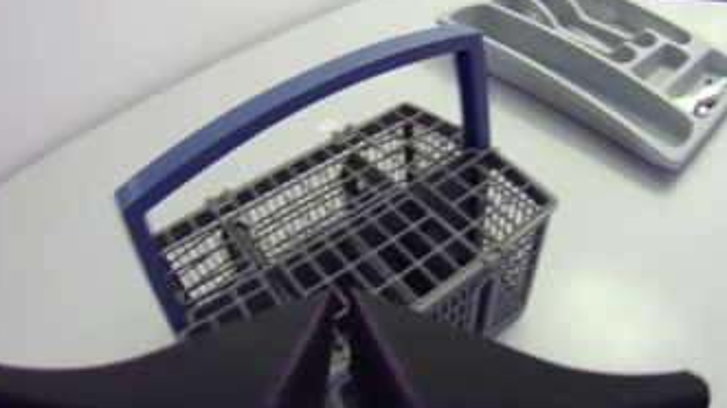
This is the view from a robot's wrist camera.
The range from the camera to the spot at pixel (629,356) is 0.323 m.
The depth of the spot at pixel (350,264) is 0.257 m.
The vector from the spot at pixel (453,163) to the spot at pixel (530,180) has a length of 0.051 m.
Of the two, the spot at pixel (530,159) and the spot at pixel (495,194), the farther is the spot at pixel (530,159).
